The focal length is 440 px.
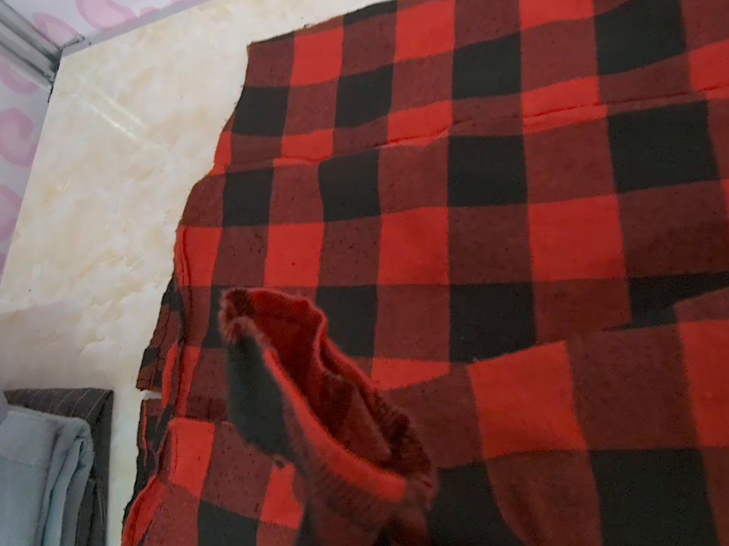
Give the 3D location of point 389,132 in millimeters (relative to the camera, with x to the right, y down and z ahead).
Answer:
(14, -82, 273)

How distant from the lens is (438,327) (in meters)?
0.231

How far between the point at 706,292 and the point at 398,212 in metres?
0.145

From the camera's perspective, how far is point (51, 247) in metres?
0.363

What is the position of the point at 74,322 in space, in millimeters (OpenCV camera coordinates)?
(-227, 36, 328)

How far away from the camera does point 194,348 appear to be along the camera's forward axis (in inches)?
10.95

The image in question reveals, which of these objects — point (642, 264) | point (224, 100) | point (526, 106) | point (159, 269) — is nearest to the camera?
point (642, 264)

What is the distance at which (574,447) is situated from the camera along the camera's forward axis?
18.8 centimetres

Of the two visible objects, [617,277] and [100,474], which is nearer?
[617,277]

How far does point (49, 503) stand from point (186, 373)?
0.310ft

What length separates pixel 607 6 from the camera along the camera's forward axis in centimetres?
25.0

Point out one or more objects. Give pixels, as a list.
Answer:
- checked cloth (311,413)

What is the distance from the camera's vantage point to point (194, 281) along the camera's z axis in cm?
29.2

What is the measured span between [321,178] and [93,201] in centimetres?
22.6

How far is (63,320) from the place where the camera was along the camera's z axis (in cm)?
33.3

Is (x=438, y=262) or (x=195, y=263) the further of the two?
(x=195, y=263)

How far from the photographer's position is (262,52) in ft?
1.070

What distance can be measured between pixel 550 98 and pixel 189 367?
26.2 cm
